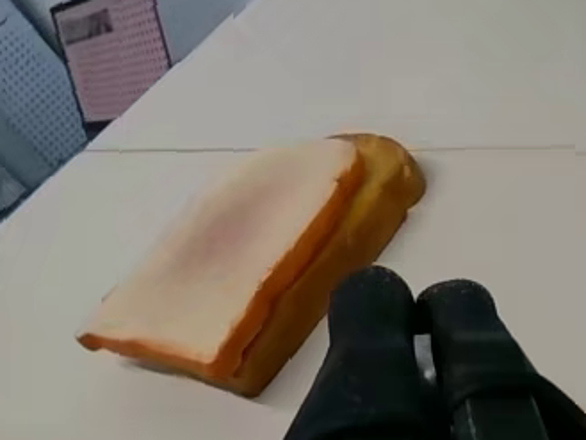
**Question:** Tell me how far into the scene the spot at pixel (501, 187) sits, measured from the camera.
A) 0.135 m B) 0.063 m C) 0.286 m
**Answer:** C

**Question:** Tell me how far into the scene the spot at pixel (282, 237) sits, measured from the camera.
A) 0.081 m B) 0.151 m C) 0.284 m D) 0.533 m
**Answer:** C

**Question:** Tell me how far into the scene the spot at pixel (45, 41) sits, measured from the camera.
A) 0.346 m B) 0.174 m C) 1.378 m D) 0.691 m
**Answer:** C

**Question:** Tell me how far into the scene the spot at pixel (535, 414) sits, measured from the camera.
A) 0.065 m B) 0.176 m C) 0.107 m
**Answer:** A

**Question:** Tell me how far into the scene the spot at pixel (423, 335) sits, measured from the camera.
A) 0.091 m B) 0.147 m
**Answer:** A

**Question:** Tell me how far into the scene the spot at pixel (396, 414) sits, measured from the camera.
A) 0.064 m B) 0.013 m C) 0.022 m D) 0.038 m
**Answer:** A

